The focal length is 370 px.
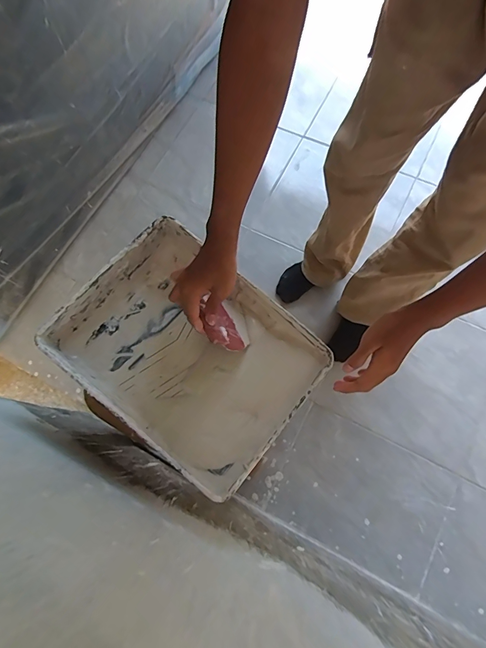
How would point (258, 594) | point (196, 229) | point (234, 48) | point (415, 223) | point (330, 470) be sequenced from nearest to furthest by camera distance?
point (234, 48) → point (258, 594) → point (415, 223) → point (330, 470) → point (196, 229)

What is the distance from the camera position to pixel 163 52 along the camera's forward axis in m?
1.045

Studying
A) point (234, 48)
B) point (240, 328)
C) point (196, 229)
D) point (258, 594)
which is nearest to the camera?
point (234, 48)

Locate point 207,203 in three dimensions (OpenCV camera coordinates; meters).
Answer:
(-0.112, -0.386, 1.194)

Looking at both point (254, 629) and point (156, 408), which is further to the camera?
point (156, 408)

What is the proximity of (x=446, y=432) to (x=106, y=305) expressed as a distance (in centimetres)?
88.1

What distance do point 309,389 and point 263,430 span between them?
90 mm

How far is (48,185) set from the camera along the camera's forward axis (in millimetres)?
920

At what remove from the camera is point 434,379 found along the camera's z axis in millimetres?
1009

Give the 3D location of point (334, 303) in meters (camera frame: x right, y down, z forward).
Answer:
(0.269, -0.060, 1.096)

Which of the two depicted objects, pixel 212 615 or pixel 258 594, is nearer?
pixel 212 615

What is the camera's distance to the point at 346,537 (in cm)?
89.9

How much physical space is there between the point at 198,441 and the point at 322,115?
1201mm

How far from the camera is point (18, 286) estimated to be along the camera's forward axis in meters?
1.016

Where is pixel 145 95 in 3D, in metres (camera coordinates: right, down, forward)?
(-0.282, -0.660, 1.075)

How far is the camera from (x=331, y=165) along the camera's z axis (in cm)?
76.1

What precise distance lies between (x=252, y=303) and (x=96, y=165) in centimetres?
73.1

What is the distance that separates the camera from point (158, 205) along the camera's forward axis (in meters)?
1.163

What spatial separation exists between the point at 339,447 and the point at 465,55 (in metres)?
0.824

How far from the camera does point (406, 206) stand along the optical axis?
1.165 metres

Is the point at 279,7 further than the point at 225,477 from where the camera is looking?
No

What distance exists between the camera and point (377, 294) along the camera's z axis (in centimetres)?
91.2

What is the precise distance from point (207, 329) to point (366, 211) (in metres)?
0.501
